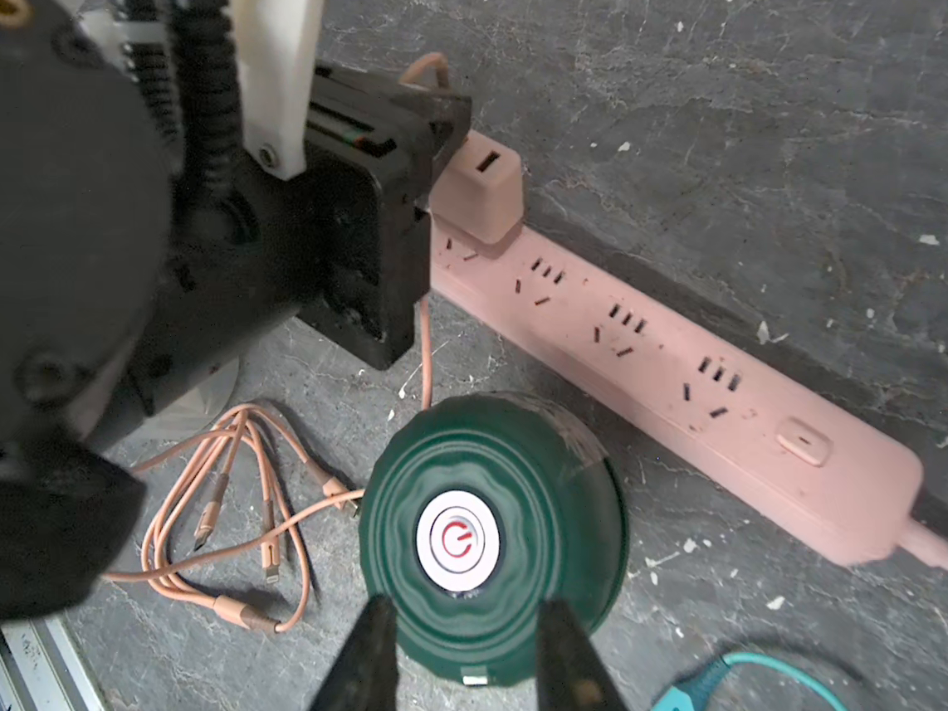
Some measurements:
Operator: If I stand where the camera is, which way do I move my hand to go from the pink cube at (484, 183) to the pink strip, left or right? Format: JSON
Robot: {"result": "right"}
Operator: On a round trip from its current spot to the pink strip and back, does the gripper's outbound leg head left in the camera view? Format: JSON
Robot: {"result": "no"}
